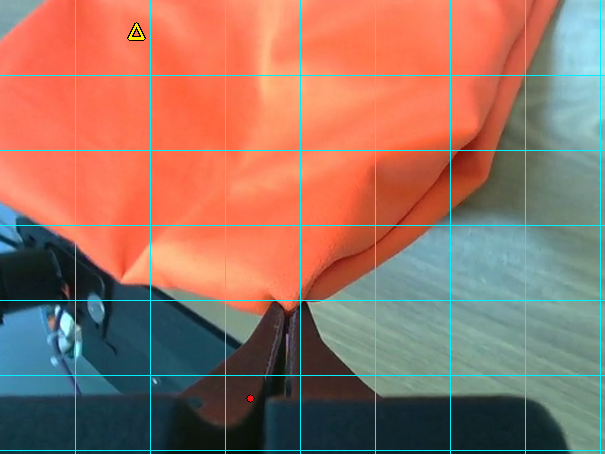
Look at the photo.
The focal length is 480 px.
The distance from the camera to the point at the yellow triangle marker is 9.9 inches.
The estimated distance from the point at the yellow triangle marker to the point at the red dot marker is 9.0 inches.
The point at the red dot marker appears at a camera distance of 3.0 inches.
